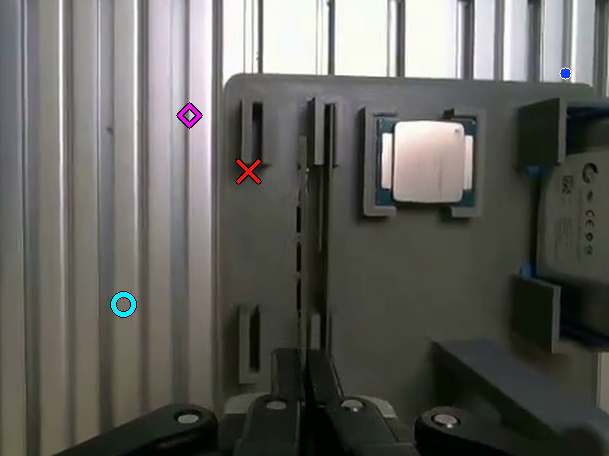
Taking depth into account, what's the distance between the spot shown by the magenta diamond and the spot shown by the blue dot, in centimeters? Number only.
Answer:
21.6
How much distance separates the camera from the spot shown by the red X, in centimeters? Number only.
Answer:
28.8
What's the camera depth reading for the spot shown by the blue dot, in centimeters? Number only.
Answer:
31.9
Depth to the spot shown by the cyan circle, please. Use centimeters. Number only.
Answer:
28.8
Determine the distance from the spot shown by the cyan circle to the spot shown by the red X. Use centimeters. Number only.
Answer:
10.0
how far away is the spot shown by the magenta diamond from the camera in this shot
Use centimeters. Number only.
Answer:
28.9
